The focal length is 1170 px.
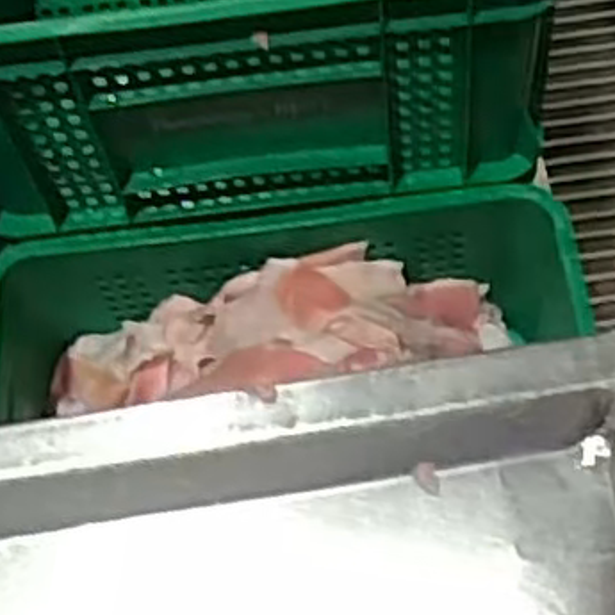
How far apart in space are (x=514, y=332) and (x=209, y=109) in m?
0.477

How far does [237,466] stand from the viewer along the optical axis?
556mm

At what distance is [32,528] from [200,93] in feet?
1.462

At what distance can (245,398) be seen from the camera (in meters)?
0.561

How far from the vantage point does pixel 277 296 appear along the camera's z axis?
1043mm

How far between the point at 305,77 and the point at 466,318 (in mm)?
347

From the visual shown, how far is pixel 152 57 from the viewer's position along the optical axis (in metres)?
0.872

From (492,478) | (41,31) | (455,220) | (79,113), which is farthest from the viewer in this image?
(455,220)

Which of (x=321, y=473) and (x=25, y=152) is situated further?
(x=25, y=152)

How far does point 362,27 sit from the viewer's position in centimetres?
85.8

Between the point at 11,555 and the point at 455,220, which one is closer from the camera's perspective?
the point at 11,555

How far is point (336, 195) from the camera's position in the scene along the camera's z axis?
3.423 feet

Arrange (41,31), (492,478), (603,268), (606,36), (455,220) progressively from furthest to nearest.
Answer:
(606,36), (603,268), (455,220), (41,31), (492,478)

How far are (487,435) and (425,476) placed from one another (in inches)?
1.39

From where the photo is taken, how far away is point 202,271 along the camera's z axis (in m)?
1.084

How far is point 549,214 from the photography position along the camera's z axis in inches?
40.80

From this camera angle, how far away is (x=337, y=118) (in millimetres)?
961

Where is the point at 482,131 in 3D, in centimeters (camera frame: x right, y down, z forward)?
(15.3, -15.4, 100.8)

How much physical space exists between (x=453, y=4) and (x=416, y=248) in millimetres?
306

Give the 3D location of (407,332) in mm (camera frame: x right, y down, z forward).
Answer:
(92, 23, 1068)

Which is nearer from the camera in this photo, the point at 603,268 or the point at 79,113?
the point at 79,113

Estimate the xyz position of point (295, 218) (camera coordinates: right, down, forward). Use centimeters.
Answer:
(-1.1, -8.0, 104.9)

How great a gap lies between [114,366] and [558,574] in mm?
656
